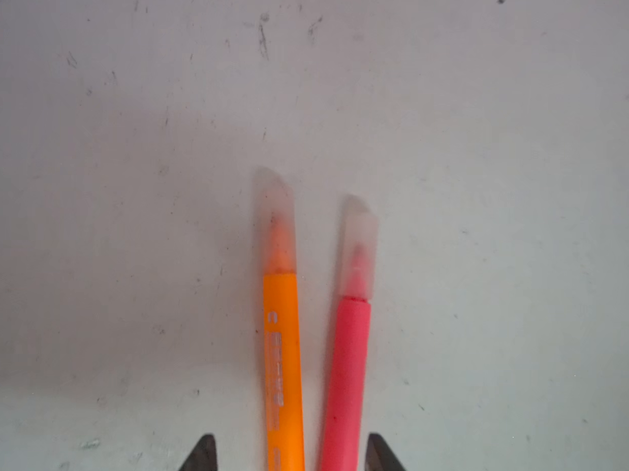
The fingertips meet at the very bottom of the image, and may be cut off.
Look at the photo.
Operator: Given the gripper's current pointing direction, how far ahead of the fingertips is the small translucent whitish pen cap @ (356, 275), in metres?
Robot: 0.075 m
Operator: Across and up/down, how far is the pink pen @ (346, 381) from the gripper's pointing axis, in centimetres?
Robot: 2.5 cm to the right / 2.1 cm down
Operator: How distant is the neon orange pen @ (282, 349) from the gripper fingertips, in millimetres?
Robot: 50 mm
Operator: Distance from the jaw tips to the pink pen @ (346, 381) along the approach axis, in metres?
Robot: 0.048 m
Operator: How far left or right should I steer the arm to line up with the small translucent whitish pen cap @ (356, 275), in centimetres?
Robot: 3.1 cm to the right
